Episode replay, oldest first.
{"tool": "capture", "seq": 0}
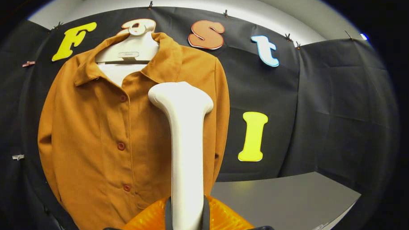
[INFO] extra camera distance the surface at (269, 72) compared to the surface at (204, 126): 53.0cm
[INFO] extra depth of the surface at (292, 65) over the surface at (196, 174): 72.7cm
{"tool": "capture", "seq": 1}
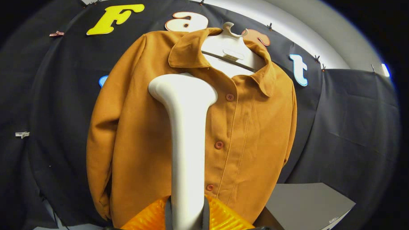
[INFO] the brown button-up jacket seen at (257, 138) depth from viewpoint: 27.8cm
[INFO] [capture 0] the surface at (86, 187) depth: 19.3cm
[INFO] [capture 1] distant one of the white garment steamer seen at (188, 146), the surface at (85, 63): The surface at (85, 63)
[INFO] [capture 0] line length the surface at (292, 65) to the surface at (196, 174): 106.7cm
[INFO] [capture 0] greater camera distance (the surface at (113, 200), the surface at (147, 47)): The surface at (147, 47)
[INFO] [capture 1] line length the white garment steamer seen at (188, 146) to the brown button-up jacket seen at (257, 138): 20.2cm
